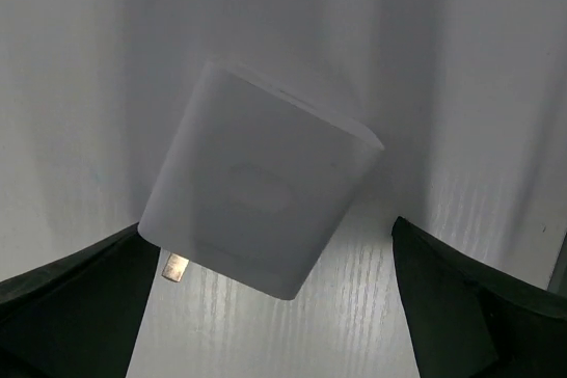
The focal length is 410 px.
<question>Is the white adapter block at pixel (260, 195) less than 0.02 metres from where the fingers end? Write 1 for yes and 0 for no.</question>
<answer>0</answer>
